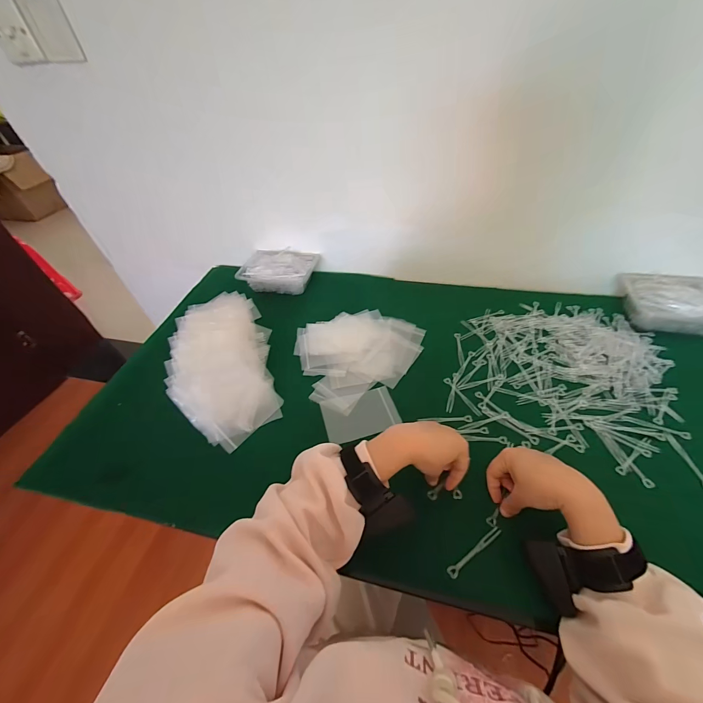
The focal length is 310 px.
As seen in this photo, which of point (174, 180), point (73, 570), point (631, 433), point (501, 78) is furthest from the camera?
point (73, 570)

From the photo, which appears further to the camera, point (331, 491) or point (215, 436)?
point (215, 436)

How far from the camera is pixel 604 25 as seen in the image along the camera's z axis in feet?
1.919

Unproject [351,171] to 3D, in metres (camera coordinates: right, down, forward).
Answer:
(-0.001, -0.483, 0.845)

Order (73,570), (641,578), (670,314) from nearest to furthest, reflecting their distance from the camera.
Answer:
(641,578)
(670,314)
(73,570)

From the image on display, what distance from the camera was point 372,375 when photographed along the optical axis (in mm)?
573

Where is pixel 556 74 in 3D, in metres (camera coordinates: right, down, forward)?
(0.431, -0.583, 0.661)

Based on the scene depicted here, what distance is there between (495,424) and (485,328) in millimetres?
222

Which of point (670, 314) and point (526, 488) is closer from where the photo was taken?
point (526, 488)

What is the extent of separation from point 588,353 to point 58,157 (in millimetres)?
1212

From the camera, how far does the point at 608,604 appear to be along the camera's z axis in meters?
0.288

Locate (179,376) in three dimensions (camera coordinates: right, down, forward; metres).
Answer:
(-0.289, 0.042, 0.526)

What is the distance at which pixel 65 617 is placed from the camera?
3.296ft

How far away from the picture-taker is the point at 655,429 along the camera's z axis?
0.473 meters

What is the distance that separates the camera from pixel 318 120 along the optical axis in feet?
2.592

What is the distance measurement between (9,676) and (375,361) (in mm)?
1467

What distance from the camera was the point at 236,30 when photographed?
647 millimetres

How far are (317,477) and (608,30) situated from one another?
0.927 metres

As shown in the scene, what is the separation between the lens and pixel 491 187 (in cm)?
82.7

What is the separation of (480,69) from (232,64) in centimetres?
56.0

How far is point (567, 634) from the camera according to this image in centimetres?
31.5

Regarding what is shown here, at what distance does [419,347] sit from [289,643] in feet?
1.544

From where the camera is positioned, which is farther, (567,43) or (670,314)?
(567,43)
